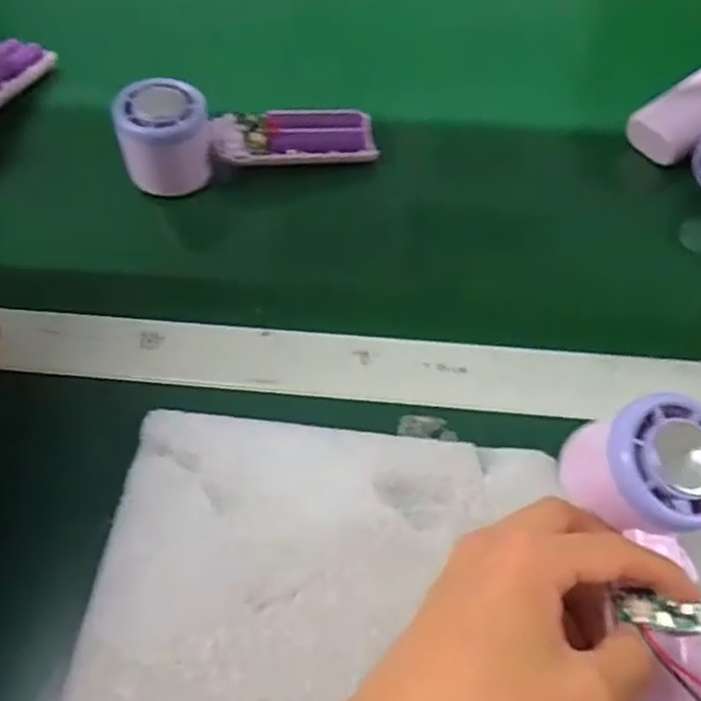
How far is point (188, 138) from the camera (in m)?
0.447
